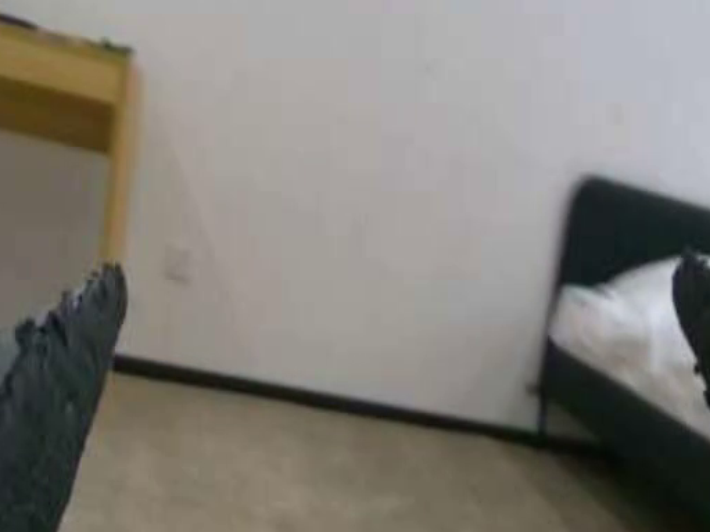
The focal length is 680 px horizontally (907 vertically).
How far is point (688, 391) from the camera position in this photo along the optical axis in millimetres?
1853

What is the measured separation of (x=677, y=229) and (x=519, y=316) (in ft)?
2.29

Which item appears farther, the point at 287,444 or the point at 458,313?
the point at 458,313

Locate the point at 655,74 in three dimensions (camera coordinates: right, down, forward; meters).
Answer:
(1.176, -0.565, 2.668)

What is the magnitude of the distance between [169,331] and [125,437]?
511 mm

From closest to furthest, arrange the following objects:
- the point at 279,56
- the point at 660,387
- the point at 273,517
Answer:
the point at 273,517
the point at 660,387
the point at 279,56

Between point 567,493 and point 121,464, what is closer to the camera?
point 121,464

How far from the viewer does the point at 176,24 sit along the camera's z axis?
7.361 feet

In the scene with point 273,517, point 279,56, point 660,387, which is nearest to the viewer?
point 273,517

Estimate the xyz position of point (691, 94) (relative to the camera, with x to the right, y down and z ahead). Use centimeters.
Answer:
(134.1, -51.3, 271.5)

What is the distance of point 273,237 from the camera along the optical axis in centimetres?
240.3

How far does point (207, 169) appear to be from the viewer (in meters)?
2.33

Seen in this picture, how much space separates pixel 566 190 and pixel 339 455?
1214 mm

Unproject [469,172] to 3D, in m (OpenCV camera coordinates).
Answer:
(0.427, -0.263, 2.547)

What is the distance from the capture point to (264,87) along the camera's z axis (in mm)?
2338

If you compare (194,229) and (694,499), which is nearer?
(694,499)

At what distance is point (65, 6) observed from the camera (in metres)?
2.16

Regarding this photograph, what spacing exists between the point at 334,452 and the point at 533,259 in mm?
1018

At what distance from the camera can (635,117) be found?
8.764 feet

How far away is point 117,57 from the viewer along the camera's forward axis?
5.979 ft

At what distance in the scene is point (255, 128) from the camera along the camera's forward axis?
2.35m

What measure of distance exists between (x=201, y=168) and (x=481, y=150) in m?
1.03

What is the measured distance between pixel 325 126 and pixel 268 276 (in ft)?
1.47
